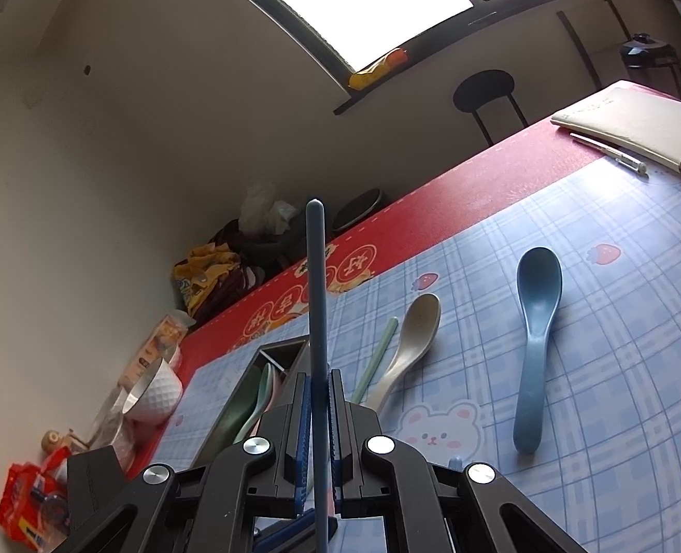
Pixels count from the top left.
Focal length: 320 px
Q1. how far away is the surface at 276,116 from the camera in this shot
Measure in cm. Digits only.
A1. 114

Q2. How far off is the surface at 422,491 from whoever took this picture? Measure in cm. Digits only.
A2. 6

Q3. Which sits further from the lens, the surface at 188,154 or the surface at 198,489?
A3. surface at 188,154

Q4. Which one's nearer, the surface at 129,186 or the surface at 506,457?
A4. surface at 506,457

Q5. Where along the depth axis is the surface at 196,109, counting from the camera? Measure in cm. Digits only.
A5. 114

